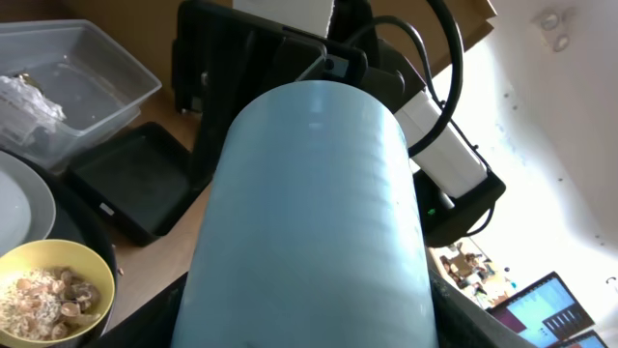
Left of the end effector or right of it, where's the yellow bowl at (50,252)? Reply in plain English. The lateral correction needed for the yellow bowl at (50,252) is to the left.
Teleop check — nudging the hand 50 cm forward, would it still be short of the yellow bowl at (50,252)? nope
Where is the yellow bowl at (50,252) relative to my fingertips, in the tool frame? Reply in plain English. The TCP reaches the yellow bowl at (50,252) after a tool-frame translation of 31.3 cm to the left, 17.8 cm down and 22.4 cm forward.
